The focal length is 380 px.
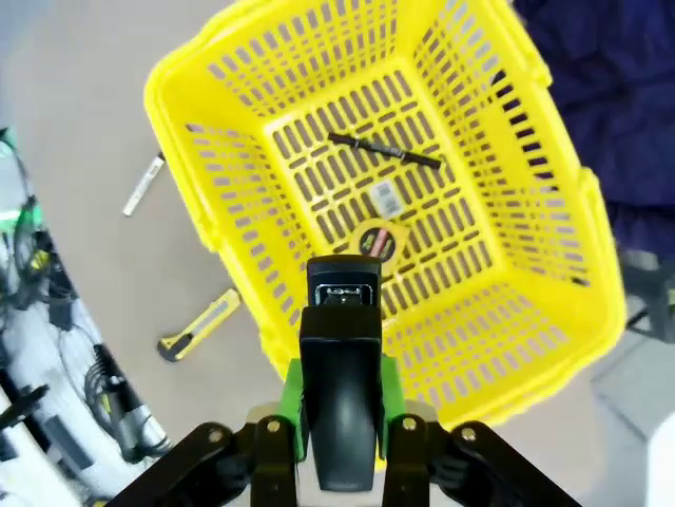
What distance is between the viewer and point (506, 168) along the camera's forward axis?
31.4 cm

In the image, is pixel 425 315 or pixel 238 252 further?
pixel 425 315

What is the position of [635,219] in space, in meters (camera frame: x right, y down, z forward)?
(0.415, -0.063, 0.419)

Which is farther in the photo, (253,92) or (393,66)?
(393,66)

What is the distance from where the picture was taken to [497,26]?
21.5 centimetres

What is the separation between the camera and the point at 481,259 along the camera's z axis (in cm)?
42.3

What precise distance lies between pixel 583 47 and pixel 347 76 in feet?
0.94

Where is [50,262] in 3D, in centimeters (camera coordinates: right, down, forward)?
(-56.1, -0.4, 59.8)

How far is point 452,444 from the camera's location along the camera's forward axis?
0.299 ft

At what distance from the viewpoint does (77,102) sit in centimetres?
41.5

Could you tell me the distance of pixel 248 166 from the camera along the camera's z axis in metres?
0.34

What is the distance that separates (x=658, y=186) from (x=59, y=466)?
4.328 feet

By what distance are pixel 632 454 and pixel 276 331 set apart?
7.788ft

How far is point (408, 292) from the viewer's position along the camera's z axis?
435 millimetres

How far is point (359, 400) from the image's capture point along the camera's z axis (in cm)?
11.9

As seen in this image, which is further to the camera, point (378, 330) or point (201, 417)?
point (201, 417)

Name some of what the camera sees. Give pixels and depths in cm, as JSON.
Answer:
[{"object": "slim pen", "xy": [382, 150], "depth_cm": 39.5}, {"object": "tape measure", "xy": [377, 241], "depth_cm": 40.3}]

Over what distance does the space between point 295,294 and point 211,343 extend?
0.21m
